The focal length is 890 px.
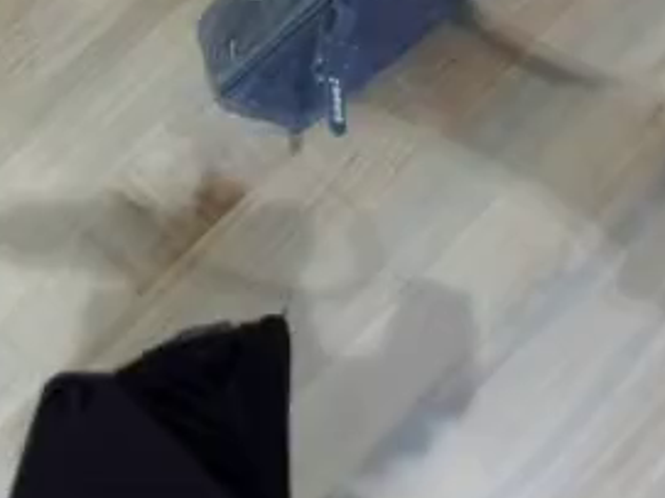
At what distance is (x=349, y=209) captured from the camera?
0.458 meters

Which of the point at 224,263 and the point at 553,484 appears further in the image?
the point at 553,484

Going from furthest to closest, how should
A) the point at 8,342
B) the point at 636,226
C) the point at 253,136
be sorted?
1. the point at 636,226
2. the point at 253,136
3. the point at 8,342

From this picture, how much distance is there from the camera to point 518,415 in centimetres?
47.0

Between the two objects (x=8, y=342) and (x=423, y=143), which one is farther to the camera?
(x=423, y=143)

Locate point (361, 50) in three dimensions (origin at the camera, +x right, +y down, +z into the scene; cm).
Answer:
(1.3, -9.0, 40.8)

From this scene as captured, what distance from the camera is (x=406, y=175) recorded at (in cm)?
46.5

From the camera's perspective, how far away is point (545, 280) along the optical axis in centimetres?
47.8

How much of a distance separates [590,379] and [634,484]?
6.1 cm

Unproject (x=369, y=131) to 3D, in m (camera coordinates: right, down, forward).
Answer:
(0.019, -0.060, 0.462)

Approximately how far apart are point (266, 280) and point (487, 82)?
6.18 inches

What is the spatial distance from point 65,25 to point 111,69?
1.20 inches

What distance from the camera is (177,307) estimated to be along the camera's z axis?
43.8cm

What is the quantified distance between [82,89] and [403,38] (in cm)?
15.8

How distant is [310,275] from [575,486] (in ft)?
0.591

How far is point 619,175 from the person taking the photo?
1.605 ft

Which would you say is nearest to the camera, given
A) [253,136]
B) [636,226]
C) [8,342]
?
[8,342]

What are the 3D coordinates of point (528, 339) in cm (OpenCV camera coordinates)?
(10.3, 4.8, 47.4)

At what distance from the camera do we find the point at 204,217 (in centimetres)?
44.3

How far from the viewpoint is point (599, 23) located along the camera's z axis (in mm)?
492

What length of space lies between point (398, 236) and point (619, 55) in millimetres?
158

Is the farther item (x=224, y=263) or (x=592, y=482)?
(x=592, y=482)

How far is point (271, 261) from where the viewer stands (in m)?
0.448
